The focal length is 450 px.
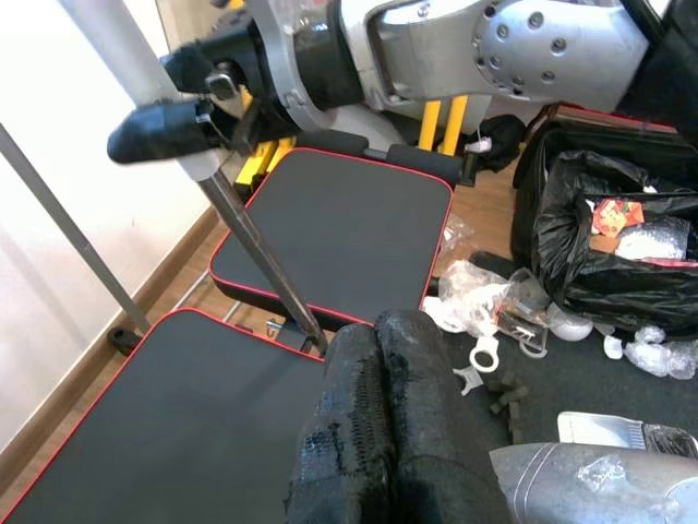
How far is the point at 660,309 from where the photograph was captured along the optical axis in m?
0.97

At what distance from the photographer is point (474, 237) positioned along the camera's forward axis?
4.133 ft

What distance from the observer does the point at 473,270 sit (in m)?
1.13

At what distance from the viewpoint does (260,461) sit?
40.0 centimetres

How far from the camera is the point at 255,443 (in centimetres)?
41.0

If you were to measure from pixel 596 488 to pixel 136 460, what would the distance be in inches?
15.01

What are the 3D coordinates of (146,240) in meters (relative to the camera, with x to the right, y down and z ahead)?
(-0.494, -0.044, 1.002)

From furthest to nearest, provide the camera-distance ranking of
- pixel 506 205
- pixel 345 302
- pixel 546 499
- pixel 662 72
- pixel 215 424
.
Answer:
1. pixel 506 205
2. pixel 345 302
3. pixel 215 424
4. pixel 546 499
5. pixel 662 72

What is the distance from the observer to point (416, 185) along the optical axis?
25.99 inches

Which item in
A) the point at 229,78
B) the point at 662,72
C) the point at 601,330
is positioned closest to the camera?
the point at 662,72

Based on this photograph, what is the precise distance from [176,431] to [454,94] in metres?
0.39

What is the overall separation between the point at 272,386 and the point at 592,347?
0.88 meters

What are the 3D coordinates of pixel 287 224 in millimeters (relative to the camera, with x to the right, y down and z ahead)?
(-101, -49, 603)

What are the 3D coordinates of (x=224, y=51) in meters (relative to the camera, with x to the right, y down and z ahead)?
(-0.069, -0.105, 0.219)

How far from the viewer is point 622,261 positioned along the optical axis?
96.3 centimetres

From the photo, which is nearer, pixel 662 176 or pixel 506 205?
pixel 662 176

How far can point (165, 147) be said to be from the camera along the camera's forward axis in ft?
0.76

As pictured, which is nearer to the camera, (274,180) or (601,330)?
(274,180)

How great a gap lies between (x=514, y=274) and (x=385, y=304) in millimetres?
707

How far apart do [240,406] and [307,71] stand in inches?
13.13

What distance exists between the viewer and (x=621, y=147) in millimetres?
1108

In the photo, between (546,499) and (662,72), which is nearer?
(662,72)

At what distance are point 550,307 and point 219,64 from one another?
0.99 m
